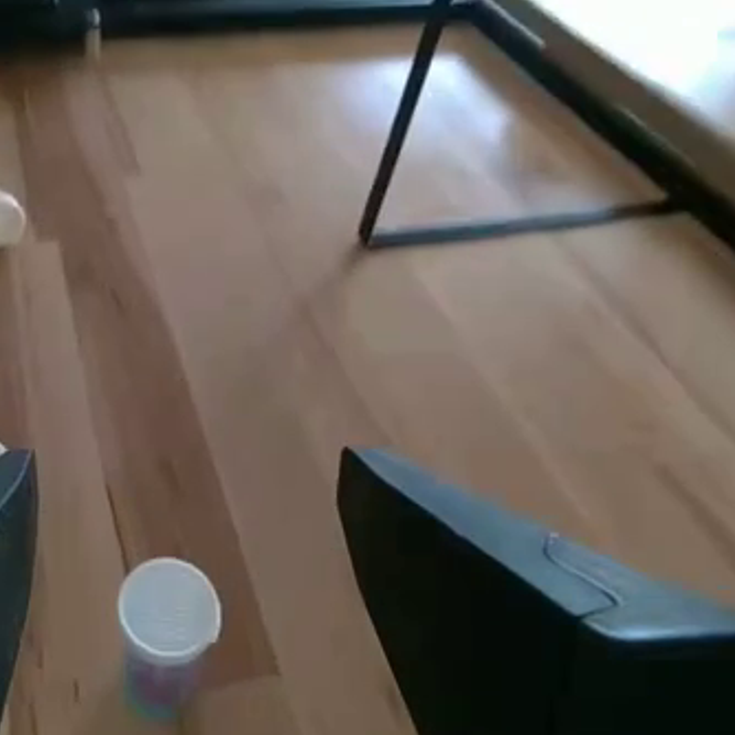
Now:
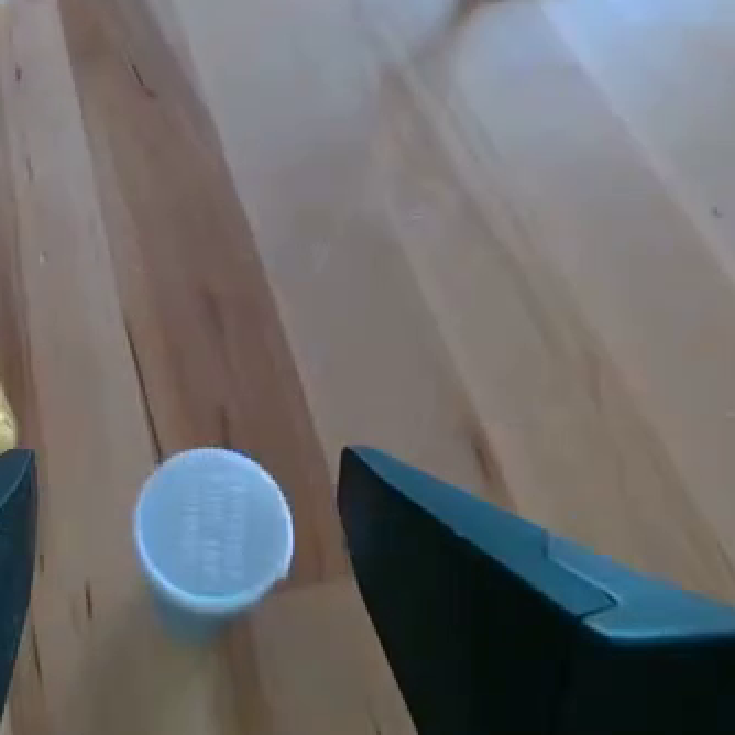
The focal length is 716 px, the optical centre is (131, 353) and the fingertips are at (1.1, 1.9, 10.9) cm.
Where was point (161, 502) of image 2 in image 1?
[137, 589]
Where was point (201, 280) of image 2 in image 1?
[161, 454]
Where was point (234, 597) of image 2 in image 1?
[186, 651]
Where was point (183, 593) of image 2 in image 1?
[150, 649]
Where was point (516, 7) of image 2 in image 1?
[390, 259]
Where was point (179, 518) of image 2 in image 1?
[149, 600]
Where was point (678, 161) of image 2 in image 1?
[507, 376]
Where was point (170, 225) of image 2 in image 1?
[139, 411]
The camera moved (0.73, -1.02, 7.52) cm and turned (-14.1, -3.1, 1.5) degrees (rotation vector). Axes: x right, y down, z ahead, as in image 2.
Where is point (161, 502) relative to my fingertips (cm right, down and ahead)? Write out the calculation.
Same point in image 1: (137, 589)
Lens distortion: small
Corrected for the turn = (137, 589) rotated by (14.1, 3.1, -1.5) degrees = (178, 404)
Shift in y = 404 - 502 = -98 px
Pixels from centre = 404 - 353 = 51 px
Depth = (focal length × move down - pixels from centre × move ahead) / shift = (716 × (-1.02) - 51 × 7.52) / (-98) = (-730.32 - 383.52) / (-98) = -1113.84 / (-98) = 11.4 cm
Right of the camera = (x - centre x) × depth / focal length = (161 - 131) × 11.4 / 716 = 0.5 cm
Down from the camera = (y - centre y) × depth / focal length = (502 - 353) × 11.4 / 716 = 2.4 cm
From the fingertips = (right, down, depth) - fingertips = (0.5, 2.4, 11.4) - (1.1, 1.9, 10.9) = (-0.6, 0.5, 0.5) cm
Between the fingers? yes
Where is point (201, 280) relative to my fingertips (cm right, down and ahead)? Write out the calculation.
Same point in image 1: (161, 454)
Lens distortion: small
Corrected for the turn = (161, 454) rotated by (14.1, 3.1, -1.5) degrees = (200, 276)
Shift in y = 276 - 280 = -4 px, too small to triangulate
Depth ≈ 21.4 cm
Right of the camera = (x - centre x) × depth / focal length = (201 - 131) × 21.4 / 716 = 2.1 cm
Down from the camera = (y - centre y) × depth / focal length = (280 - 353) × 21.4 / 716 = -2.2 cm
From the fingertips = (right, down, depth) - fingertips = (2.1, -2.2, 21.4) - (1.1, 1.9, 10.9) = (1.0, -4.1, 10.5) cm
Between the fingers? no
